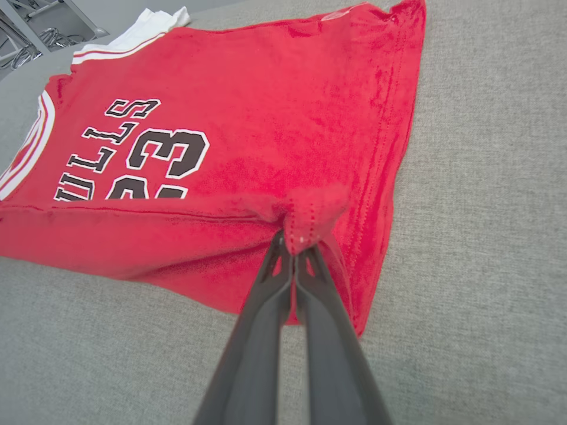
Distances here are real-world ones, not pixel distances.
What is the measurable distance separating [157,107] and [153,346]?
20.8 cm

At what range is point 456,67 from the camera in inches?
7.50

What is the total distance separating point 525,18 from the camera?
19.2cm

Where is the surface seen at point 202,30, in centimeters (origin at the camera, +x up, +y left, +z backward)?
(18.9, 8.4, -29.6)

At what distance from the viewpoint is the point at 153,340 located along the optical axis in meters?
0.19

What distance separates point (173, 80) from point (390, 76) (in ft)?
0.67

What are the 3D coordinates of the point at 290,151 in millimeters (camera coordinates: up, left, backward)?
(42, -5, -200)

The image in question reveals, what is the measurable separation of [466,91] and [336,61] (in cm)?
9.3

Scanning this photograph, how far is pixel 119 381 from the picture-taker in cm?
19.0

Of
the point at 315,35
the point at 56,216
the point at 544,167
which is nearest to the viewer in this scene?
the point at 544,167

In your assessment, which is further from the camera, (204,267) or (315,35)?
(315,35)

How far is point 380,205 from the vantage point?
0.541ft

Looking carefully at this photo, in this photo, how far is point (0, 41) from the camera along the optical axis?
187.6 cm

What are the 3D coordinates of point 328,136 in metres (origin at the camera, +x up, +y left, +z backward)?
(0.052, -0.030, -0.196)

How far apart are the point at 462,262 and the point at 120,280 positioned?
0.730 ft

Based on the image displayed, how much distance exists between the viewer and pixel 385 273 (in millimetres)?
156

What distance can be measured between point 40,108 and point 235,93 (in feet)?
0.92

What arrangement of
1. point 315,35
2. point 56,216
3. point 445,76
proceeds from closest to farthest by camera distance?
point 445,76 < point 56,216 < point 315,35

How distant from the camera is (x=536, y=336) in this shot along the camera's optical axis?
0.414ft

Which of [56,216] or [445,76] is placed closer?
[445,76]

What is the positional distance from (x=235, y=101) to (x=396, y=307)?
0.638 ft

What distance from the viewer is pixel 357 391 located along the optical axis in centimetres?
5.4

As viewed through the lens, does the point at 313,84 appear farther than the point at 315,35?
No
